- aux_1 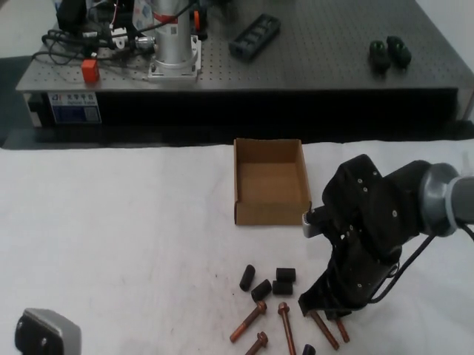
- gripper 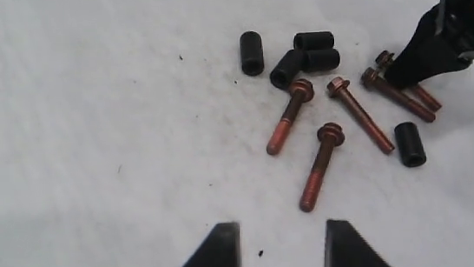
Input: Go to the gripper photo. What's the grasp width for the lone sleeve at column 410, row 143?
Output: Approximately 17 millimetres
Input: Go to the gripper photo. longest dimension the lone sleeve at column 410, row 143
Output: Approximately 34 millimetres
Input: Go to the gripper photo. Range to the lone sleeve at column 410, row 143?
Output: Approximately 307 millimetres
